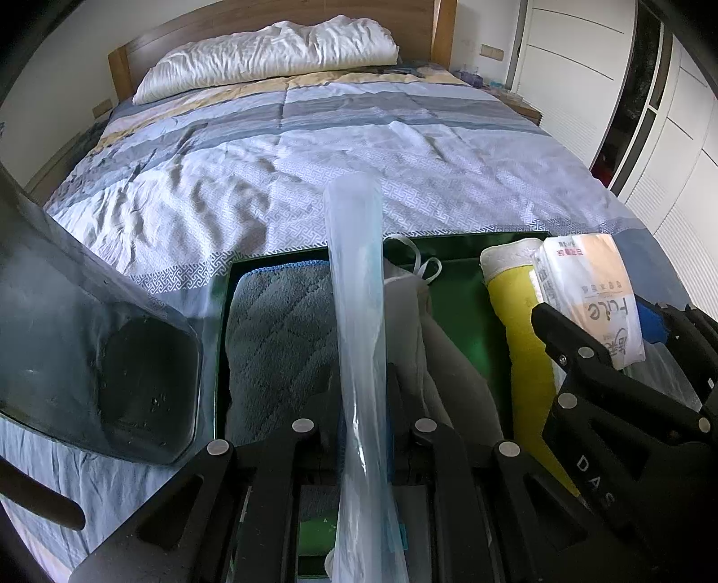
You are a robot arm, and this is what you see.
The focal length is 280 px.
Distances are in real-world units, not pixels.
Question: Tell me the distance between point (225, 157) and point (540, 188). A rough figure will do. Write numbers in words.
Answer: forty-nine centimetres

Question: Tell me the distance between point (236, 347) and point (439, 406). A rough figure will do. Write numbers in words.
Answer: eleven centimetres

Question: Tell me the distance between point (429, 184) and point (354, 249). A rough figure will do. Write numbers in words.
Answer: twenty-three centimetres

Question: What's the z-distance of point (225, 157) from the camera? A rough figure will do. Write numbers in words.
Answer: thirty-six centimetres

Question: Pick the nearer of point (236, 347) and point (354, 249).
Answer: point (354, 249)

